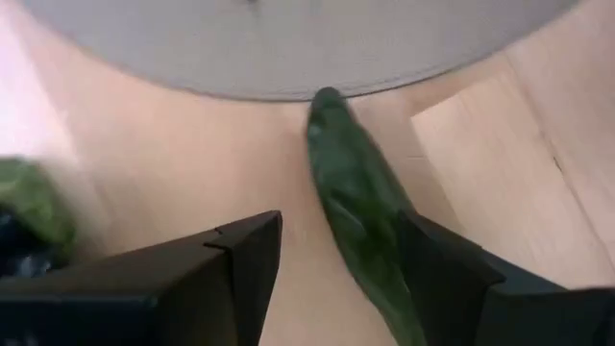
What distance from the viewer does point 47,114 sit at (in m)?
0.144

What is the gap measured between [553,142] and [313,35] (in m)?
0.109

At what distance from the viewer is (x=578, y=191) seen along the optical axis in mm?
127

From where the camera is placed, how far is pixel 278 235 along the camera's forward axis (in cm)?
10.1

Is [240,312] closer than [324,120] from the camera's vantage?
Yes

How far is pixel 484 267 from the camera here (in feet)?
0.216

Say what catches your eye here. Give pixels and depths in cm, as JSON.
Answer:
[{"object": "light wooden table", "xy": [173, 164], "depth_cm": 14.0}, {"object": "grey round mat", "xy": [287, 43], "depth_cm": 13.4}]

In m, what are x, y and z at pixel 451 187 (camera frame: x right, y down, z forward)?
(0.061, 0.006, 0.131)

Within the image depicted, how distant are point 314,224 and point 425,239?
0.061m

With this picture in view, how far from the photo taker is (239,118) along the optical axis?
13.7cm

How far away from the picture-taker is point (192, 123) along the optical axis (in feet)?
0.456

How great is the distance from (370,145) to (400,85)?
2.9 centimetres

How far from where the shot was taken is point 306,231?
0.449ft

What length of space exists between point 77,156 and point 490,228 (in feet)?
0.615

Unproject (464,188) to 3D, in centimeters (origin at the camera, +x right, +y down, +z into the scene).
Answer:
(6.7, 0.6, 13.1)

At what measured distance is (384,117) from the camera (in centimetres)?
13.2

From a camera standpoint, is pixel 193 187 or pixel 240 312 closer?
pixel 240 312
